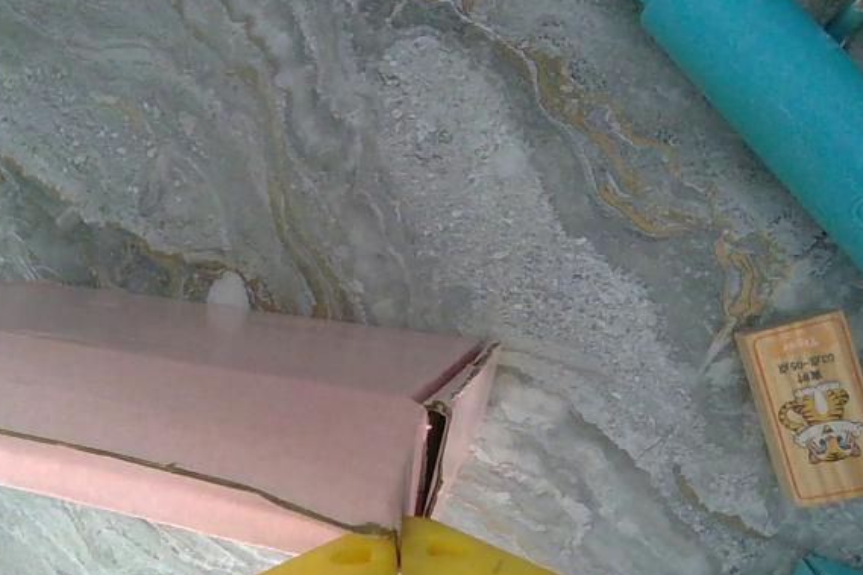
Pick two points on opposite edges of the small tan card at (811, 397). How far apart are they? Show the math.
Actual size ≈ 5.9 cm
Edge pixels: (789, 323), (841, 498)
Apparent size = √((841 − 789)² + (498 − 323)²) = 183 px
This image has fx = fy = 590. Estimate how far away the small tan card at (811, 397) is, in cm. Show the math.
Distance = focal length × actual size ÷ apparent size = 590 × 5.9 ÷ 183 = 19.0 cm
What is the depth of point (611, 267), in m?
0.21
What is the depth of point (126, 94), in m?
0.26
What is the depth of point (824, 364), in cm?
18.7
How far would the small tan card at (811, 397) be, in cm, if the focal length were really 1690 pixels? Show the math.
Distance = focal length × actual size ÷ apparent size = 1690 × 5.9 ÷ 183 = 54.5 cm
